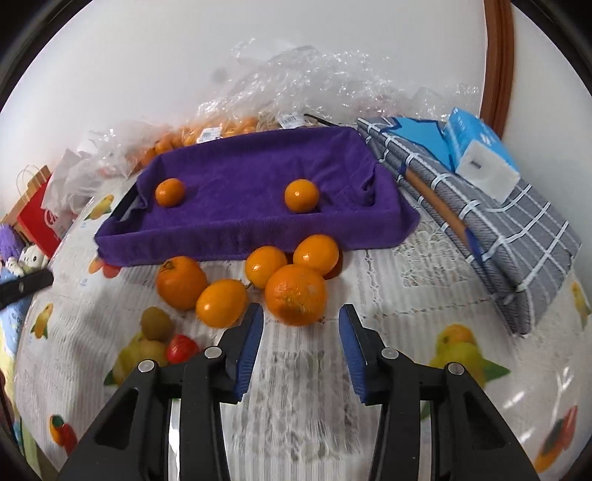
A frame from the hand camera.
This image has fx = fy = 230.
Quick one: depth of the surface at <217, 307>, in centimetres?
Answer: 14.1 cm
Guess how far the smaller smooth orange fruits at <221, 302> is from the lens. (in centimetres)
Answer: 14.3 cm
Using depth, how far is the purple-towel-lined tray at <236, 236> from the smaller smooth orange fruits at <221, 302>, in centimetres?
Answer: 5.8 cm
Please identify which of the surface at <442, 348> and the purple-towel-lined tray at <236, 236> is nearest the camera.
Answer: the surface at <442, 348>
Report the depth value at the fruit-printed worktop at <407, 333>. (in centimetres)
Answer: 14.1 cm
